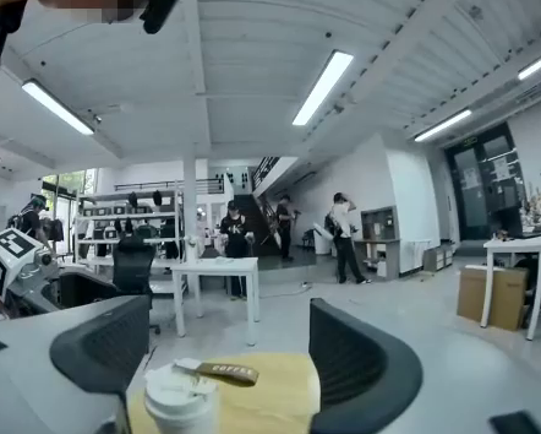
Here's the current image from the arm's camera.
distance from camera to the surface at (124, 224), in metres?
2.56 m
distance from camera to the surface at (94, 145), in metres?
2.38 m
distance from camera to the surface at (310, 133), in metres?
3.52 m
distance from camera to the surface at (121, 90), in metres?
1.53 m
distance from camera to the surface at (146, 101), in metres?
1.87 m
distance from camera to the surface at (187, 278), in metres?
3.12 m
